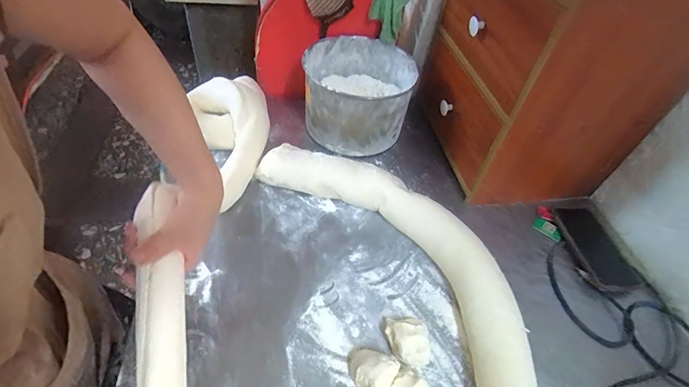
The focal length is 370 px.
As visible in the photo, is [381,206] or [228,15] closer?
[381,206]

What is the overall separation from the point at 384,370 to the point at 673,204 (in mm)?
512

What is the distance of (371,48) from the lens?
0.76 m

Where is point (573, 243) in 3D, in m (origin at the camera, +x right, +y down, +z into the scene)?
(0.387, 0.085, 0.618)

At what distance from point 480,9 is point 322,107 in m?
0.30

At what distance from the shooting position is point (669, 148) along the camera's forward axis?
579 mm

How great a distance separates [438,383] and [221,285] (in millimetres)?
317

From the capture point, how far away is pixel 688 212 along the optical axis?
537 millimetres

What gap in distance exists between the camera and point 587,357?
0.50 meters

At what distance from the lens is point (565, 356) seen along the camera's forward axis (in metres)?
0.50

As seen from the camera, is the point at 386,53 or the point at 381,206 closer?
the point at 381,206

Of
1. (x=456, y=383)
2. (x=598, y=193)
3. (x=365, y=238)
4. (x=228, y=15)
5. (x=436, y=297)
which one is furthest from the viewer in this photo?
(x=228, y=15)

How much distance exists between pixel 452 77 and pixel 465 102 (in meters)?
0.08

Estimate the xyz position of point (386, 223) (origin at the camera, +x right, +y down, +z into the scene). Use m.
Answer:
(0.071, 0.051, 0.617)

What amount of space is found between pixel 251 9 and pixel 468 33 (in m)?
0.84

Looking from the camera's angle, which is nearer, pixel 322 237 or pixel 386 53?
pixel 322 237

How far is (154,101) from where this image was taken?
1.302 ft

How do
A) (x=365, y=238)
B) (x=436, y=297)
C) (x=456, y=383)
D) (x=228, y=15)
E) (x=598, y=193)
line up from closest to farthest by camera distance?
(x=456, y=383) < (x=436, y=297) < (x=365, y=238) < (x=598, y=193) < (x=228, y=15)

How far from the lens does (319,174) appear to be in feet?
2.03

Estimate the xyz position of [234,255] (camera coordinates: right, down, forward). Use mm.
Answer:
(-166, 93, 550)

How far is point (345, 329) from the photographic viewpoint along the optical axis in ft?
1.62

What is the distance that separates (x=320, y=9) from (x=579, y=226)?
60.8 centimetres

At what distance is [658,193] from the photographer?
0.59 meters
